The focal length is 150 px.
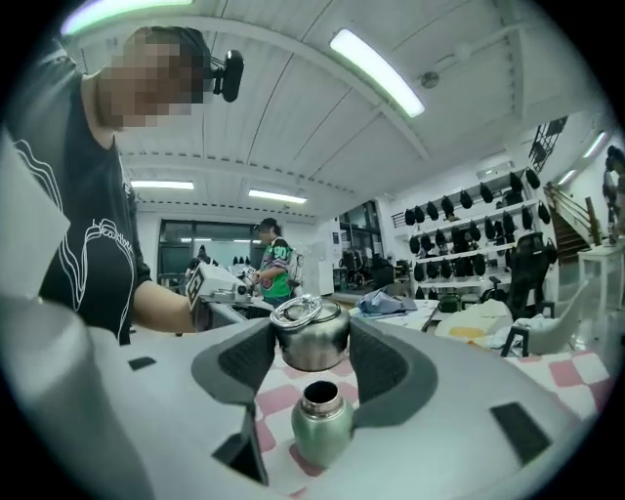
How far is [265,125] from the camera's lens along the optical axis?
151.4 centimetres

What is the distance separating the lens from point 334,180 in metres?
2.95

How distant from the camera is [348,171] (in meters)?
2.66

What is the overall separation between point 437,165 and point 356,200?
1953mm

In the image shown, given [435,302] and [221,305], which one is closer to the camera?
[221,305]

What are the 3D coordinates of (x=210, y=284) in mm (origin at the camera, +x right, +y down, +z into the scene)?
(-163, 60, 208)

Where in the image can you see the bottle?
(322, 422)

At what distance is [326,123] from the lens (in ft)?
5.17

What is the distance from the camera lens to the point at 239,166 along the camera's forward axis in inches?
83.94

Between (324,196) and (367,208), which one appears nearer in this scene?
(324,196)

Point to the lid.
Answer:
[312,334]

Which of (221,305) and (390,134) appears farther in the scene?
(390,134)

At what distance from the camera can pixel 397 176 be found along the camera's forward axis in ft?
8.42

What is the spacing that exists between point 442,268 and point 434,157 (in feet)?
6.52

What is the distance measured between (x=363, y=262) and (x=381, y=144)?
4422mm

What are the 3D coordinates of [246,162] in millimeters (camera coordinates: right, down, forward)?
(-1081, -1421, 2140)

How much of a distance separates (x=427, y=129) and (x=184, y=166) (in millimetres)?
3717

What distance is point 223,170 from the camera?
6.547 feet

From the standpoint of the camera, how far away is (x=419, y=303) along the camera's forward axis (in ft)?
3.38
